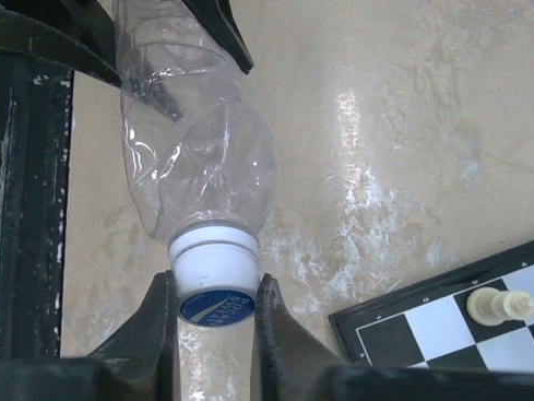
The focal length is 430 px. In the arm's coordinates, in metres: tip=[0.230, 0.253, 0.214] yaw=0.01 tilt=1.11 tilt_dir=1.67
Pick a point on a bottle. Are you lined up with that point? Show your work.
Bottle: pixel (199, 153)
Spot straight below the gripper: (219, 285)
Error right in the picture ≈ -0.007 m
Error up in the picture ≈ 0.046 m
Picture right, in the arm's axes = (cos(yaw), sin(yaw)) = (cos(0.01), sin(0.01)) = (1.000, 0.010)
Picture up, in the arm's axes = (-sin(yaw), cos(yaw)) = (-0.010, 1.000)
Move = error right × picture right + error up × picture up = -0.007 × (1.000, 0.010) + 0.046 × (-0.010, 1.000) = (-0.007, 0.046) m
Goal = tip + move = (0.230, 0.253) + (-0.007, 0.046) = (0.223, 0.299) m
Distance to move = √((-0.007)² + 0.046²) = 0.047 m
Lined up (within 0.02 m)? 0.047 ≥ 0.02, so no
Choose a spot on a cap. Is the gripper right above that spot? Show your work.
Cap: pixel (213, 259)
Spot straight below the gripper: (219, 285)
Error right in the picture ≈ 0.001 m
Error up in the picture ≈ 0.006 m
Picture right, in the arm's axes = (cos(yaw), sin(yaw)) = (cos(0.01), sin(0.01)) = (1.000, 0.010)
Picture up, in the arm's axes = (-sin(yaw), cos(yaw)) = (-0.010, 1.000)
Move = error right × picture right + error up × picture up = 0.001 × (1.000, 0.010) + 0.006 × (-0.010, 1.000) = (0.001, 0.006) m
Goal = tip + move = (0.230, 0.253) + (0.001, 0.006) = (0.231, 0.259) m
Distance to move = √(0.001² + 0.006²) = 0.006 m
Lined up (within 0.02 m)? 0.006 < 0.02, so yes
